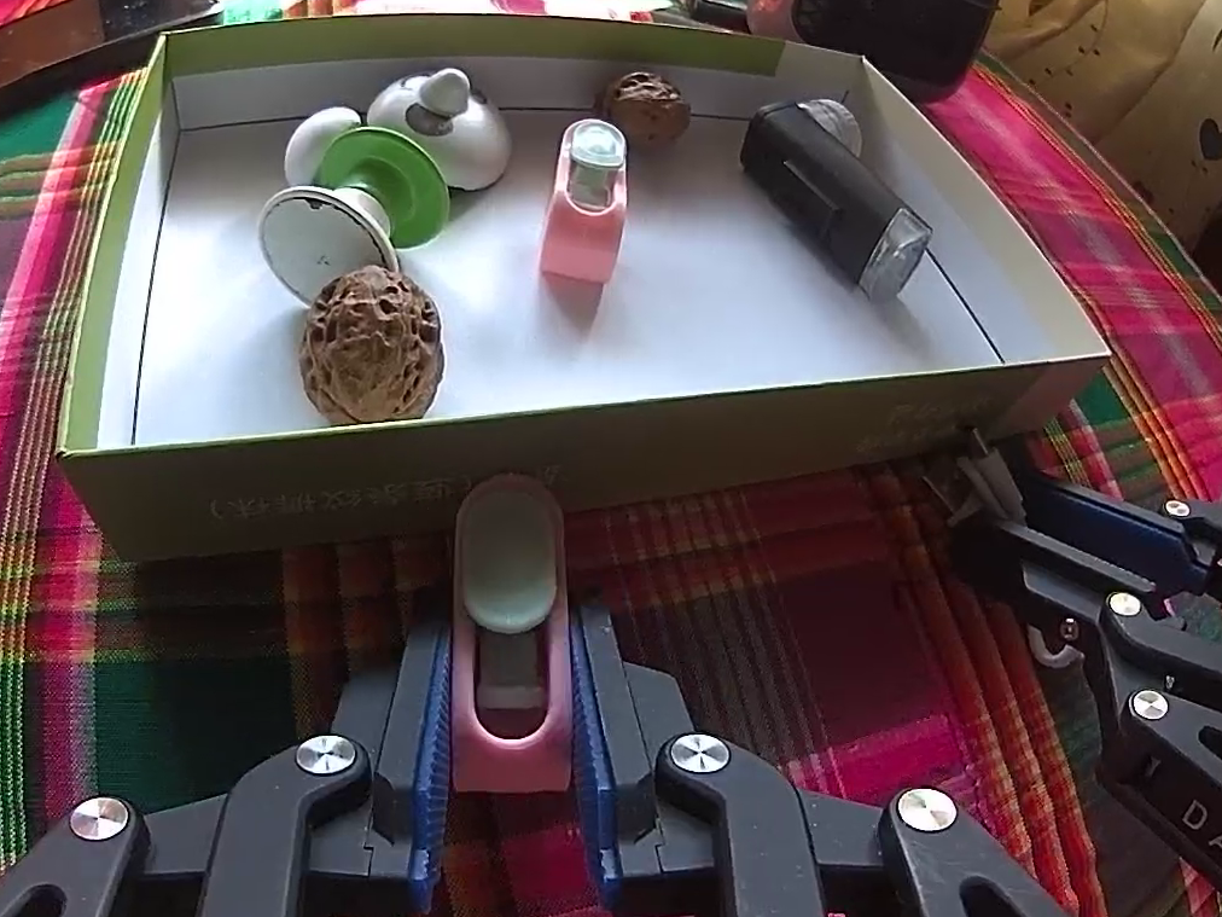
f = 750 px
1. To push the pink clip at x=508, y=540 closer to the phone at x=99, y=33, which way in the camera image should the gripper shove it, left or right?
Left.
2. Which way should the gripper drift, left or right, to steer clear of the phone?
Right.
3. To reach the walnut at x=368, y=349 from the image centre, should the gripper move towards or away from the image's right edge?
Away from.
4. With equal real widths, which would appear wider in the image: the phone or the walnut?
The walnut.
